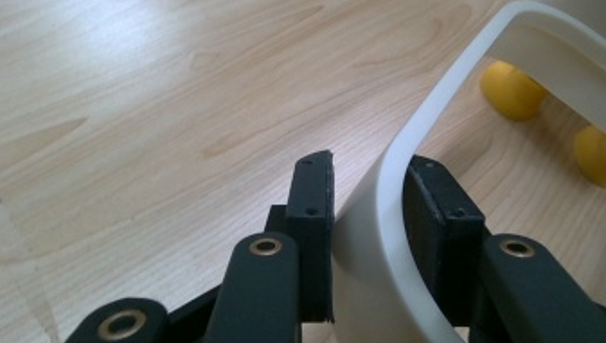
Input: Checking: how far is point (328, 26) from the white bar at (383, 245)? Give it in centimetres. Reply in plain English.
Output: distance from point (328, 26) to the white bar at (383, 245) is roughly 22.8 cm
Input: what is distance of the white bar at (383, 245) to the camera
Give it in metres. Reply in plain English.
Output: The white bar at (383, 245) has a depth from the camera of 0.079 m.
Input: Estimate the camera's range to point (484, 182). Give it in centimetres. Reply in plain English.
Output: Along the camera's viewing axis, point (484, 182) is 22.3 cm out.
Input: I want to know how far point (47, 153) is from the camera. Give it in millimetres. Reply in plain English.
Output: Measured from the camera, point (47, 153) is 194 mm away.
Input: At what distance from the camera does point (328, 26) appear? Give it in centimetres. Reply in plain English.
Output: Seen from the camera, point (328, 26) lies at a depth of 27.4 cm.
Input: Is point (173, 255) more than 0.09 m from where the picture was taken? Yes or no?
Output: Yes
